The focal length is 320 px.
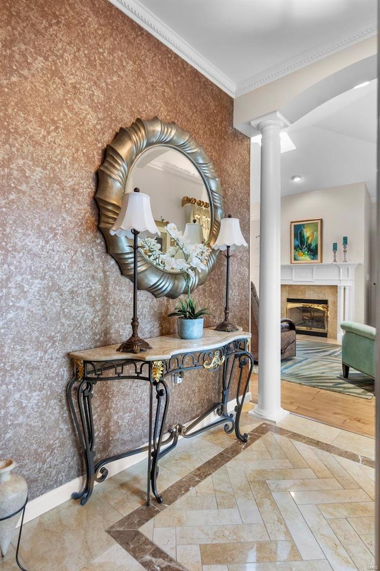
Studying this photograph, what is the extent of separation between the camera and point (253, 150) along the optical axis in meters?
5.29

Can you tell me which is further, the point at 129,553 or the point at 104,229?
the point at 104,229

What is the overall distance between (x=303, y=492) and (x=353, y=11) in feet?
10.2

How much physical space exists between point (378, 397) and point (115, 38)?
2473 millimetres

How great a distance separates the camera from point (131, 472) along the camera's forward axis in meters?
2.10

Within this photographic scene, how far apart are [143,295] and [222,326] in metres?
0.70

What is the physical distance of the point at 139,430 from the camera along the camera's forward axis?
2207 mm

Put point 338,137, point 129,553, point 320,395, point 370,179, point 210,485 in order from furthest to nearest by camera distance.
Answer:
point 370,179, point 338,137, point 320,395, point 210,485, point 129,553

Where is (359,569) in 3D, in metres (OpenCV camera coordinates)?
(0.72, 1.21, 1.37)

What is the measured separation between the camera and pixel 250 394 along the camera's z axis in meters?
3.35

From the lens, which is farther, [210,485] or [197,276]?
[197,276]

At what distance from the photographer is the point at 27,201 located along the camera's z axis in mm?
1645

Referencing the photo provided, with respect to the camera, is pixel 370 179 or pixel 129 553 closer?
pixel 129 553

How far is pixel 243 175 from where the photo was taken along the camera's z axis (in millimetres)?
3236

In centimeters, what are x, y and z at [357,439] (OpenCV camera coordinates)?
(131, 121, 253)

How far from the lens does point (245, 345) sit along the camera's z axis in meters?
2.53

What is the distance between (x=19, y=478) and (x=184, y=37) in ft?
9.77

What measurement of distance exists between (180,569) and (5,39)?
2558mm

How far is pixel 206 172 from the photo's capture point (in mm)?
2695

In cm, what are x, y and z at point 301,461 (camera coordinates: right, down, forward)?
(76, 121, 221)

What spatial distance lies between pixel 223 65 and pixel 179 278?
6.13 feet

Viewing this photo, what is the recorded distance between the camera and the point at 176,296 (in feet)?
8.05

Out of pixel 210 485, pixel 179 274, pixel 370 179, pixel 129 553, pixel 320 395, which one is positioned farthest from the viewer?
pixel 370 179
